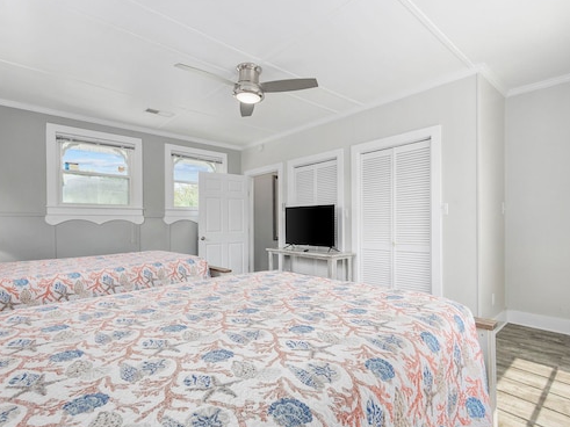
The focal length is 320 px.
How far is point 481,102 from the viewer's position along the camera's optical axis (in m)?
3.02

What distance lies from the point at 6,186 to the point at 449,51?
494 centimetres

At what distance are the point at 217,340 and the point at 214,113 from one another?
12.1 ft

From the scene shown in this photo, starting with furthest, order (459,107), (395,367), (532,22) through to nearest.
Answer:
(459,107), (532,22), (395,367)

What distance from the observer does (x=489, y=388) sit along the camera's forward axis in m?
1.45

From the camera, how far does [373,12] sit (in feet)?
7.35

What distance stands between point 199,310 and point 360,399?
841 millimetres

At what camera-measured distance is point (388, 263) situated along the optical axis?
369 cm

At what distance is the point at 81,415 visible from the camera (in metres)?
0.63

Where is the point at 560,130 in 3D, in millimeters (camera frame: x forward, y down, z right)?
(3177, -856, 2857)

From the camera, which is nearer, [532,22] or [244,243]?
[532,22]

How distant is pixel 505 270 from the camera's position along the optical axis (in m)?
3.45

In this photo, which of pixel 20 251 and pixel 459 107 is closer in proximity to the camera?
pixel 459 107

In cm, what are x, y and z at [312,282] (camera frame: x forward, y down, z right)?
(190, 42, 17)

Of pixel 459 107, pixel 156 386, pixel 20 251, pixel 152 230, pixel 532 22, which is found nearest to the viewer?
pixel 156 386

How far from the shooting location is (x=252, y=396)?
0.69 meters

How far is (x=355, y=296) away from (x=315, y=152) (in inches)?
132

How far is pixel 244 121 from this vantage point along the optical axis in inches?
180

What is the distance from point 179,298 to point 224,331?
582 millimetres

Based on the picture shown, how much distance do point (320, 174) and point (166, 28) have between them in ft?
8.75

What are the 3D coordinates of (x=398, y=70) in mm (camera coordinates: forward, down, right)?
(3066, -1381, 1109)

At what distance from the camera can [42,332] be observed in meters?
1.14

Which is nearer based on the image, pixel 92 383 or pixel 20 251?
pixel 92 383
